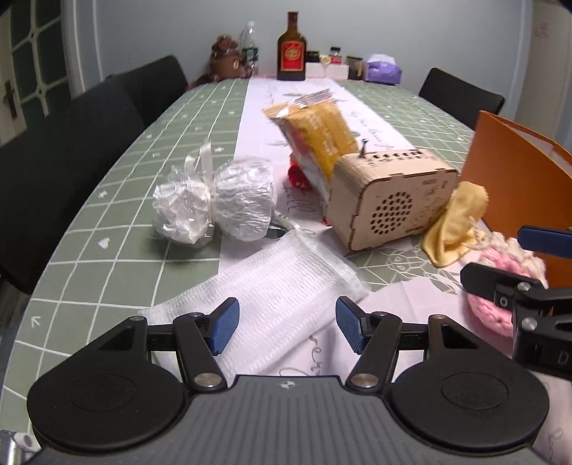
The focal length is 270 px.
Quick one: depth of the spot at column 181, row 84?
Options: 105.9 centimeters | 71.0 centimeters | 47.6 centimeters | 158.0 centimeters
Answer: 71.0 centimeters
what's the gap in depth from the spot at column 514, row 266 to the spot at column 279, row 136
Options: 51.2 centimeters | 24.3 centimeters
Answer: 24.3 centimeters
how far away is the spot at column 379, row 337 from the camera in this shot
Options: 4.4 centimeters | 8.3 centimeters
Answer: 8.3 centimeters
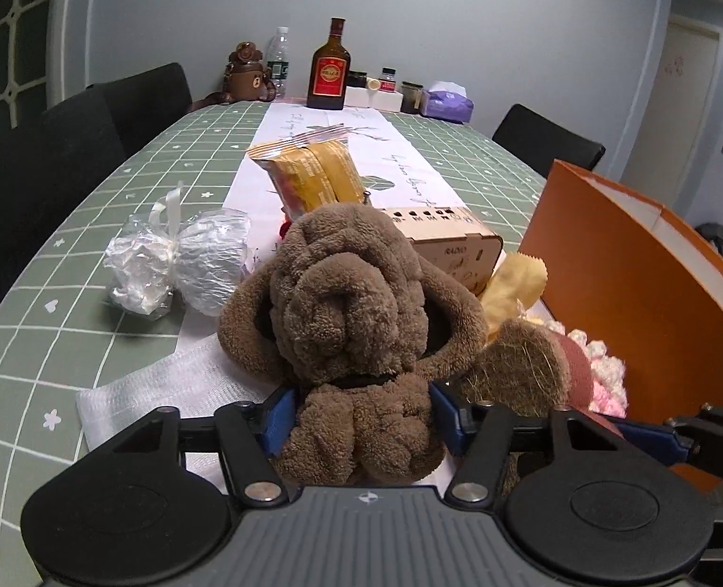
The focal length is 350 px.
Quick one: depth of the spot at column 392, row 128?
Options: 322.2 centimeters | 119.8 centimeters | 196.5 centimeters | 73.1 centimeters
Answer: 73.1 centimeters
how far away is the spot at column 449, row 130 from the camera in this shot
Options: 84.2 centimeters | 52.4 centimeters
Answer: 84.2 centimeters
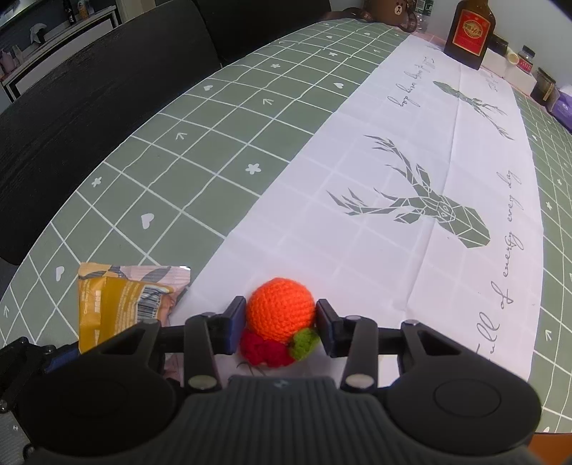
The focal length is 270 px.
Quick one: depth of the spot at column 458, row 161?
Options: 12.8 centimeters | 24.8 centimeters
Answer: 24.8 centimeters
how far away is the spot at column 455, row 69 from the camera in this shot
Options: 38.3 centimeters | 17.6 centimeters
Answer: 38.3 centimeters
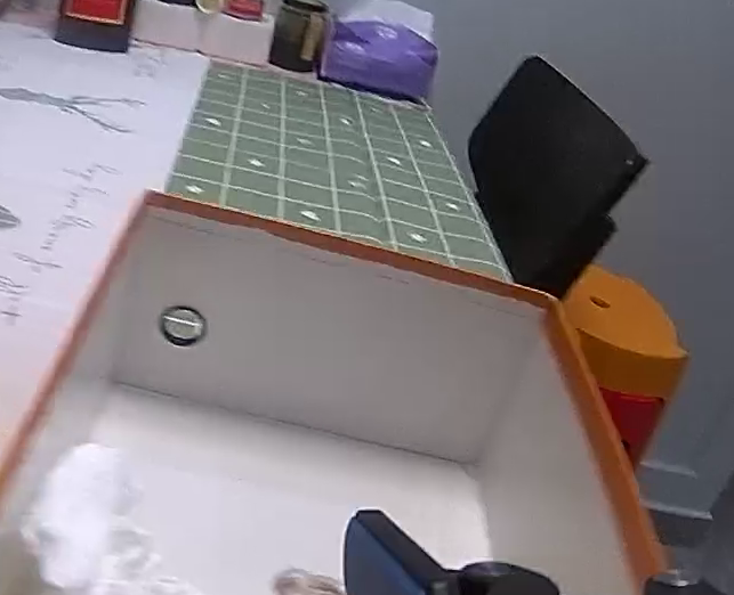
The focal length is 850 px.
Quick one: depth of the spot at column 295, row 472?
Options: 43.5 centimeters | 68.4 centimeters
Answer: 43.5 centimeters
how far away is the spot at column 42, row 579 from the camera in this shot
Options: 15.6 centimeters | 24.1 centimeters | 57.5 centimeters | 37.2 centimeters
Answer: 24.1 centimeters
